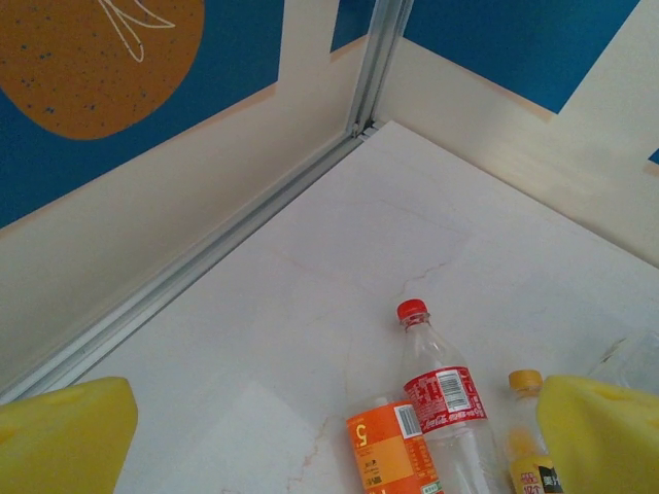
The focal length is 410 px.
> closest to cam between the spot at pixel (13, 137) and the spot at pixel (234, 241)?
The spot at pixel (13, 137).
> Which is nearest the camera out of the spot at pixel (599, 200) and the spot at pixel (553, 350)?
The spot at pixel (553, 350).
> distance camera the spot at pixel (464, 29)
About 0.549 m.
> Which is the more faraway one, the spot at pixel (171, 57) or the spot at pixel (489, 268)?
The spot at pixel (489, 268).
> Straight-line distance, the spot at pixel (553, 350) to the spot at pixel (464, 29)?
About 0.431 m.
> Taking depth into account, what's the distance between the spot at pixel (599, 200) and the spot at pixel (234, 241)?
About 0.516 m.
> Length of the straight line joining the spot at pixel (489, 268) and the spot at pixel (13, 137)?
About 0.494 m.
